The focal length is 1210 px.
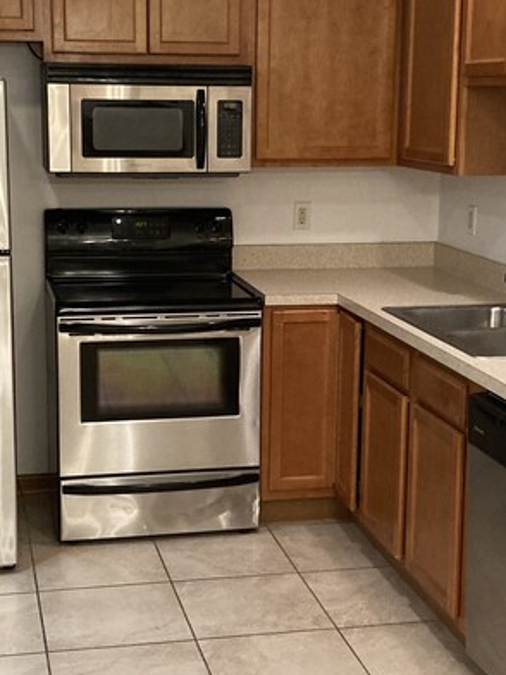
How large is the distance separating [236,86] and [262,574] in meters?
1.75

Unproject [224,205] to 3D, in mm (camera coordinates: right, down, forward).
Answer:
(-116, -536, 4914)

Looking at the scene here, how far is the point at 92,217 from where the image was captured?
15.4 ft

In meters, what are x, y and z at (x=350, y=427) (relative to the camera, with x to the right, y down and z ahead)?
(0.35, 0.33, 4.41)

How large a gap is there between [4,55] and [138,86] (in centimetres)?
65

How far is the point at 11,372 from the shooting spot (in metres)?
4.02

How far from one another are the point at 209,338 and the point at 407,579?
3.53 ft

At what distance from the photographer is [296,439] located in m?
4.52

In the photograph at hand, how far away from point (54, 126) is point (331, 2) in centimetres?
114

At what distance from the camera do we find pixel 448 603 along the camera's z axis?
3558 millimetres

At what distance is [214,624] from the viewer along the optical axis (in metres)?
3.77

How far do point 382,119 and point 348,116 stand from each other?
0.44 ft

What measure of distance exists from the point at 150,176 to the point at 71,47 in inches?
24.5

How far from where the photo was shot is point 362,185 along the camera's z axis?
503cm

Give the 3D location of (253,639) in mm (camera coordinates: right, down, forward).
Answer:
(2, 910, 3661)

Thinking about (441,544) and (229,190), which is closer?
(441,544)

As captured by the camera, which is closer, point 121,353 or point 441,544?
point 441,544

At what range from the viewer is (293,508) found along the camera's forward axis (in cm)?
470

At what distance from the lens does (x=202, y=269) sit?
4.81 m

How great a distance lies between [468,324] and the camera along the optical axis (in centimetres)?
414

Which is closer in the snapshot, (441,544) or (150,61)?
(441,544)
